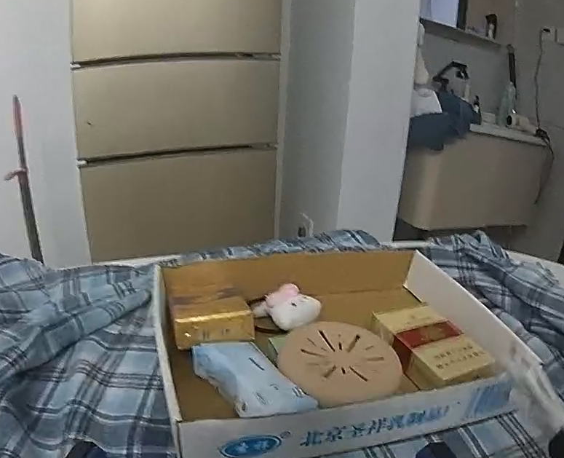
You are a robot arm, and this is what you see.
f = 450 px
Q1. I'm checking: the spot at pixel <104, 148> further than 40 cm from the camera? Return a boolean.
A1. True

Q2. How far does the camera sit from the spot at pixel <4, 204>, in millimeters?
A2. 1392 mm

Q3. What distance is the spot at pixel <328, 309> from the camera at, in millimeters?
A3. 374 mm

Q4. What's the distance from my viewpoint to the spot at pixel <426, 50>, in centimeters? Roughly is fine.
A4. 182 cm

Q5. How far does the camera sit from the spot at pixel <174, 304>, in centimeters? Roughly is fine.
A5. 32 cm

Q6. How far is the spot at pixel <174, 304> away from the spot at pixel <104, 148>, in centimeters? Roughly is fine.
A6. 83 cm

